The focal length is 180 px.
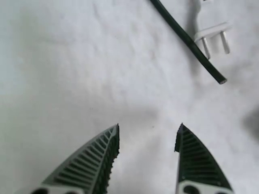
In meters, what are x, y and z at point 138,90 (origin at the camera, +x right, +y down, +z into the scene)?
(0.007, -0.006, 0.141)

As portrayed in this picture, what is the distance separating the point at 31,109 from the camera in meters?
0.160

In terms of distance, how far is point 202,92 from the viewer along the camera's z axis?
0.438 ft

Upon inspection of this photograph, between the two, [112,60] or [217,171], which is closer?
[217,171]

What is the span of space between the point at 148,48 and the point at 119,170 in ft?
0.332

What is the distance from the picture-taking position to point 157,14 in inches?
5.18

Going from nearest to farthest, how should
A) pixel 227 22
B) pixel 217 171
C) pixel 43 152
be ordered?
pixel 217 171, pixel 227 22, pixel 43 152

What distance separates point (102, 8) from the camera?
13.7 cm

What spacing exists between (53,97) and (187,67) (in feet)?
0.362

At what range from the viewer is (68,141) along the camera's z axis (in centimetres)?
15.8

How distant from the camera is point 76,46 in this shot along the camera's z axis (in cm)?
14.5

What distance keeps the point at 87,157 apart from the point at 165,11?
0.108m

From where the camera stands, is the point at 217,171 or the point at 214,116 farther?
the point at 214,116

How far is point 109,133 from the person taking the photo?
113 mm

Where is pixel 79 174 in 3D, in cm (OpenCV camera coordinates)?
(-2.3, 3.4, 8.2)

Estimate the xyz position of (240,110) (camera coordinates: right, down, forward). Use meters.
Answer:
(0.079, 0.009, 0.131)

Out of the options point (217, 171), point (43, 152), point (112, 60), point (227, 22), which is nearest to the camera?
point (217, 171)

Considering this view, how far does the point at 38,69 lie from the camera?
154 millimetres

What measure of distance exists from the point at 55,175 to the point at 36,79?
0.101 metres

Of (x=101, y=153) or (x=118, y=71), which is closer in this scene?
(x=101, y=153)

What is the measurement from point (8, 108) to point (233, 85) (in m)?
0.185

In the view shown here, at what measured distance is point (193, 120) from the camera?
0.450ft

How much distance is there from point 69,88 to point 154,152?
8.7 centimetres
